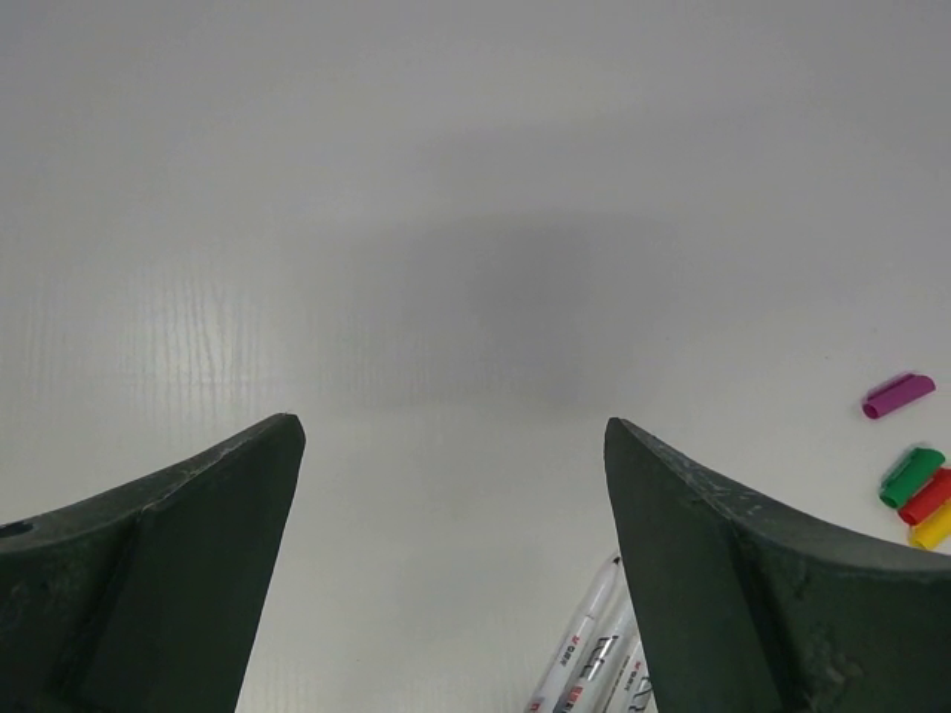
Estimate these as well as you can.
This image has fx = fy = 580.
1. Is the pens located at (596,657) less than 8 centimeters from where the fingers end?
No.
